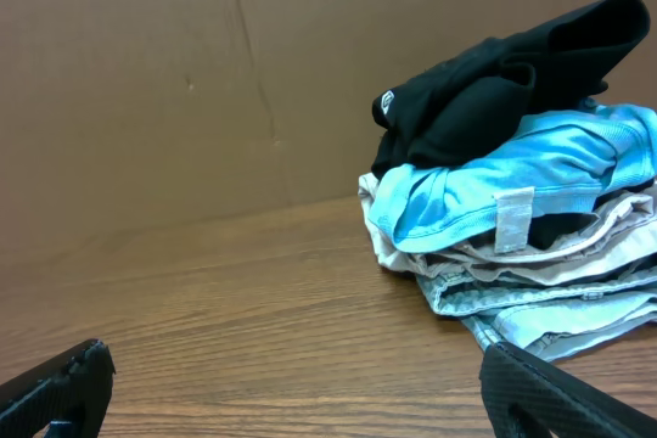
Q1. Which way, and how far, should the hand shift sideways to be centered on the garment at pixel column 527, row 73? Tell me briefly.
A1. 16.0cm right or so.

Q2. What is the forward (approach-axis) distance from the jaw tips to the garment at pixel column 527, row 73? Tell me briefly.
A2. About 21.9cm along the axis.

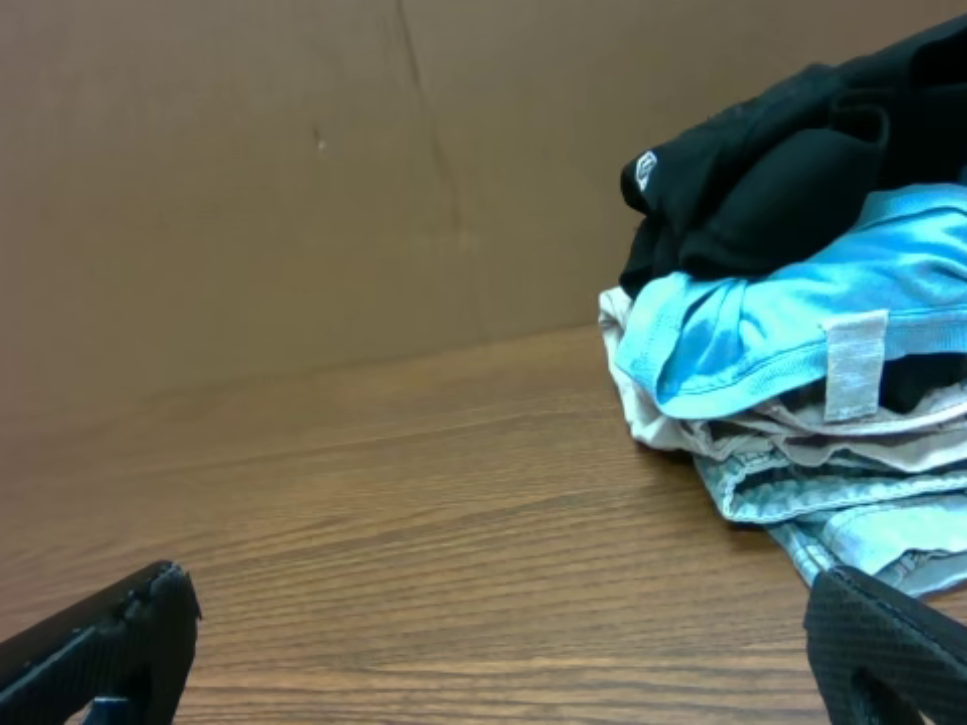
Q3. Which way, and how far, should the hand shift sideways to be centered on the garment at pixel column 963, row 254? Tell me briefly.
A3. 20.1cm right or so.

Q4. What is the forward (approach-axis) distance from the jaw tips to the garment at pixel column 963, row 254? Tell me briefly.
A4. About 20.5cm along the axis.

